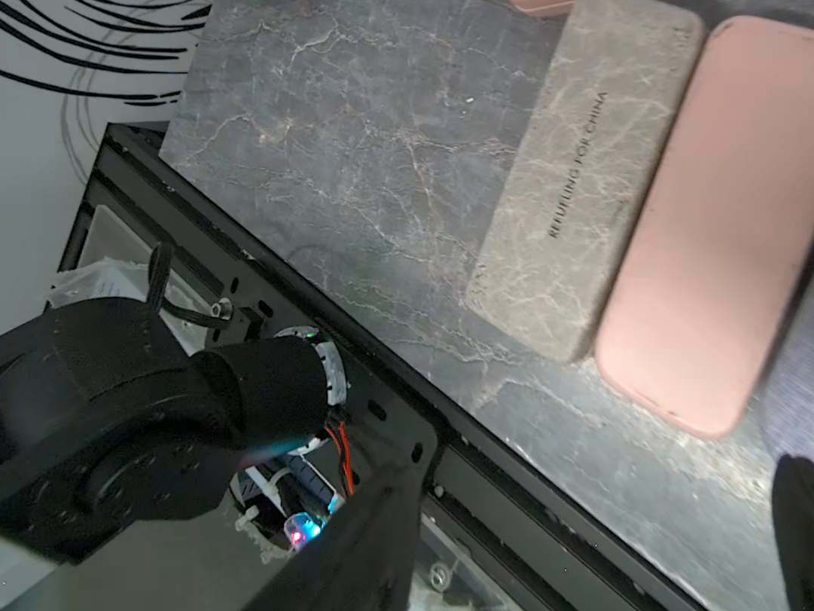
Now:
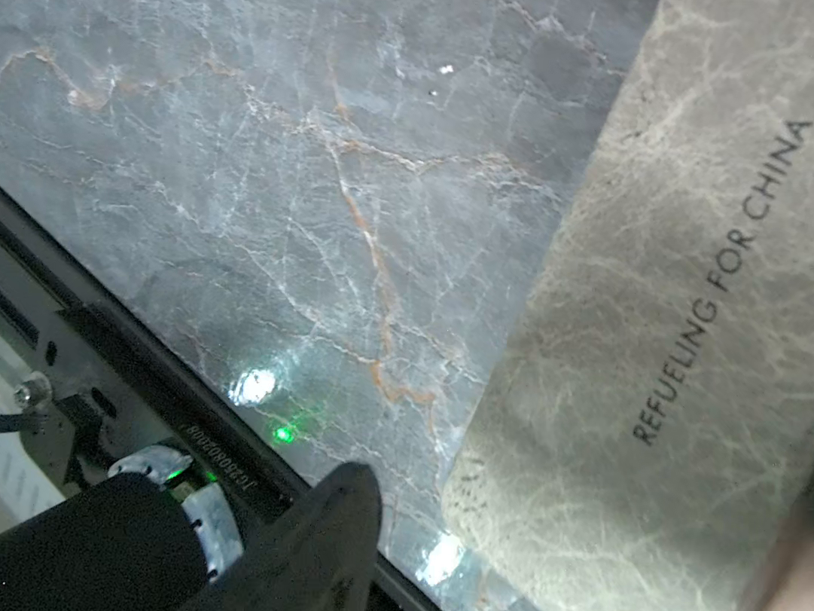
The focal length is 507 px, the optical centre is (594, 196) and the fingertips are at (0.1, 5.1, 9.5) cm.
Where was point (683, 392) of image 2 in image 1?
[567, 210]
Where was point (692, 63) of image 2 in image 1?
[564, 76]
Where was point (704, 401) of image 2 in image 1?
[576, 212]
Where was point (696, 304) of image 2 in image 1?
[571, 171]
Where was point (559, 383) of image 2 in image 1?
[518, 218]
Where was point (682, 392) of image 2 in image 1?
[567, 210]
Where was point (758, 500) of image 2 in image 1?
[599, 250]
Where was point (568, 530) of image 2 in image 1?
[523, 288]
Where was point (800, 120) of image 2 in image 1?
[602, 92]
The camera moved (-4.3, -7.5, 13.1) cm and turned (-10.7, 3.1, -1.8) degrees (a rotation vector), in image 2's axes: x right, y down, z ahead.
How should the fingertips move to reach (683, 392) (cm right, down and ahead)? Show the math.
In image 1: (567, 210)
Lens distortion: small
Without the rotation = (567, 210) rotated by (10.7, -3.1, 1.8) degrees = (540, 113)
Disparity in y = 113 − 392 = -279 px
Pixels from centre = 113 − 196 = -83 px
Depth = (focal length × move down − pixels from centre × move ahead) ÷ disparity = (507 × (-7.5) − (-83) × 13.1) ÷ (-279) = (-3802.5 − (-1087.3)) ÷ (-279) = -2715.2 ÷ (-279) = 9.7 cm
Right of the camera ≈ 1.7 cm
Down from the camera ≈ 3.5 cm
From the fingertips = (right, down, depth) − fingertips = (1.7, 3.5, 9.7) − (0.1, 5.1, 9.5) = (1.6, -1.6, 0.2) cm
Is that point where the fingertips would close? maybe
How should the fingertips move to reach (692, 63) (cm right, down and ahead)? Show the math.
In image 1: (564, 76)
Lens distortion: small
Without the rotation = (564, 76) rotated by (10.7, -3.1, 1.8) degrees = (539, -32)
Disparity in x = 539 − 692 = -153 px
Pixels from centre = 539 − 594 = -55 px
Depth = (focal length × move right − pixels from centre × move ahead) ÷ disparity = (507 × (-4.3) − (-55) × 13.1) ÷ (-153) = (-2180.1 − (-720.5)) ÷ (-153) = -1459.6 ÷ (-153) = 9.5 cm
Right of the camera ≈ 1.8 cm
Down from the camera ≈ -2.3 cm
From the fingertips = (right, down, depth) − fingertips = (1.8, -2.3, 9.5) − (0.1, 5.1, 9.5) = (1.7, -7.4, 0.0) cm
Is that point where the fingertips would close? no
